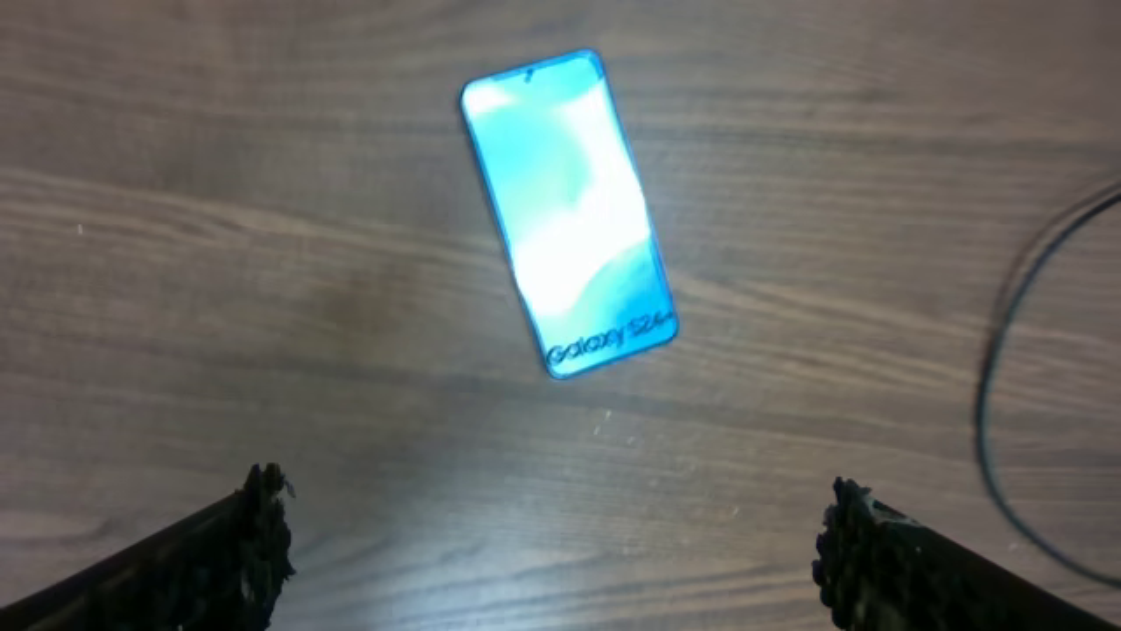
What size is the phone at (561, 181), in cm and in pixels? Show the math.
True size ≈ 15.5 cm
Edges: (526, 66), (616, 357)
Size in the image = √((616 − 526)² + (357 − 66)²) = 305 px
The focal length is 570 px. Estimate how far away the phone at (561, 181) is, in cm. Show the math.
Depth = focal length × true size / size in the image = 570 × 15.5 / 305 = 29.0 cm
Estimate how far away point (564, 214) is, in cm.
29.3
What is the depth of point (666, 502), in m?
0.325
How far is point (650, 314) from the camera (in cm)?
30.4
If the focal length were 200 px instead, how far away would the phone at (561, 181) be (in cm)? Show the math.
Depth = focal length × true size / size in the image = 200 × 15.5 / 305 = 10.2 cm
